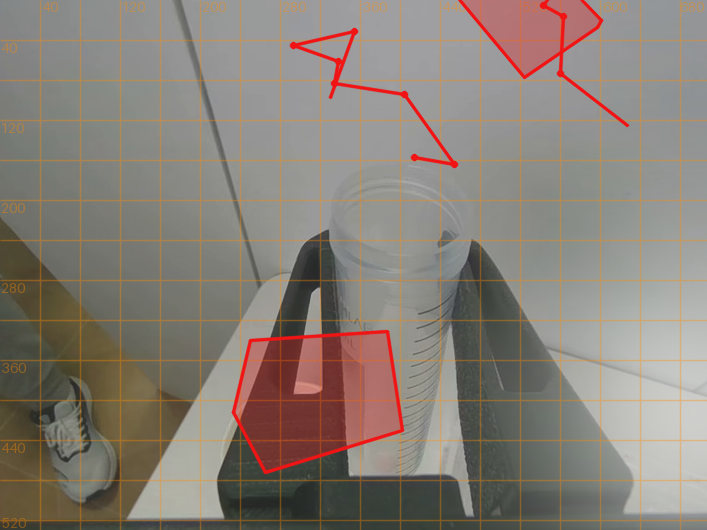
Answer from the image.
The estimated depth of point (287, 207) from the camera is 390 millimeters.
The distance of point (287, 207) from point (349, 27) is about 170 millimeters.
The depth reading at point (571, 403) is 75 millimeters.
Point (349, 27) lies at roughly 249 millimeters from the camera.
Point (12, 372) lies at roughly 919 millimeters from the camera.
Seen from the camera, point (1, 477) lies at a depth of 1094 millimeters.
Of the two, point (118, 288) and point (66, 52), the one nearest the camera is point (66, 52).
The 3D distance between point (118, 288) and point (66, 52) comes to 447 millimeters.
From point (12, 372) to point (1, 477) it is 364 millimeters.
